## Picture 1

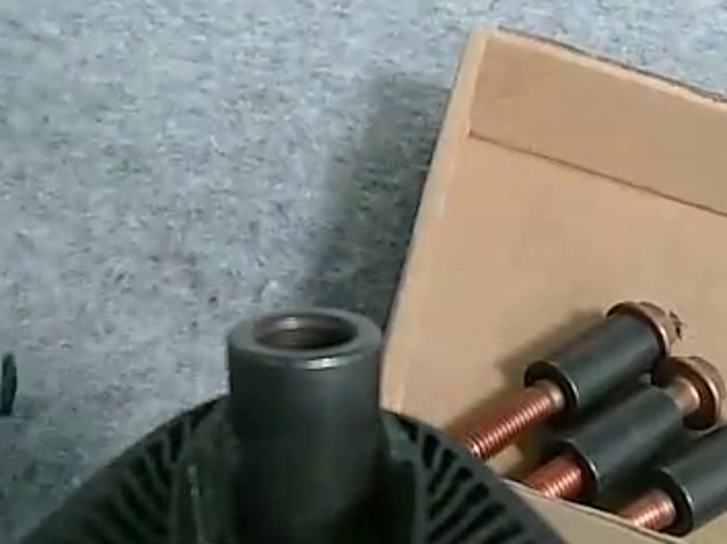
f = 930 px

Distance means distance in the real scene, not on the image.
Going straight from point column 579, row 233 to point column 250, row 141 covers 0.107 meters.
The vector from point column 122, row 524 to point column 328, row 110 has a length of 0.227 meters.
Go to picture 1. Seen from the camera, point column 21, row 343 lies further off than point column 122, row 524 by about 0.129 meters.
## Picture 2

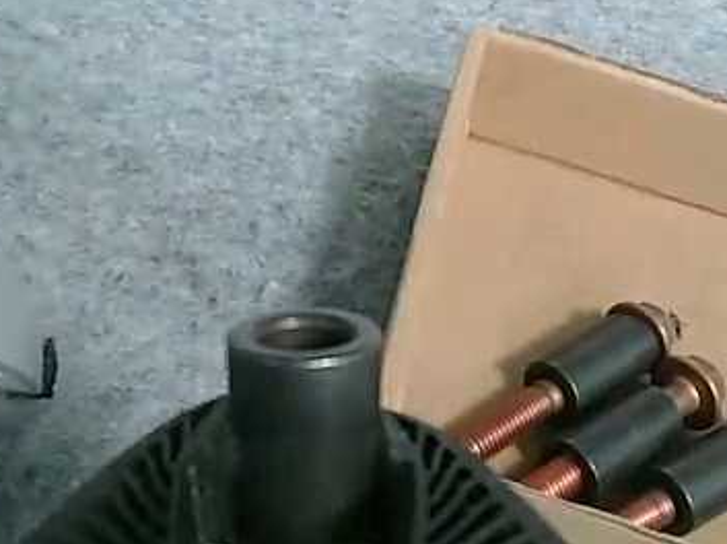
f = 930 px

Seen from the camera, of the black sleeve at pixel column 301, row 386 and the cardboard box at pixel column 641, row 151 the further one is the cardboard box.
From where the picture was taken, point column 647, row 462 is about 0.225 meters away.
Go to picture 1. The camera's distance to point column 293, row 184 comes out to 0.280 meters.
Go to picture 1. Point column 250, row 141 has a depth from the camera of 0.288 meters.
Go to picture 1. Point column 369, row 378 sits 0.104 meters from the camera.
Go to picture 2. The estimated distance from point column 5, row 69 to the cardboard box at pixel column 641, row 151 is 0.203 meters.
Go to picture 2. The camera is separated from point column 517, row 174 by 0.305 meters.
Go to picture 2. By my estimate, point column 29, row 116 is 0.273 meters from the camera.
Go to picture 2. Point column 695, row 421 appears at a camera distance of 0.239 meters.
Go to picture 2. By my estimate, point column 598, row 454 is 0.218 meters from the camera.
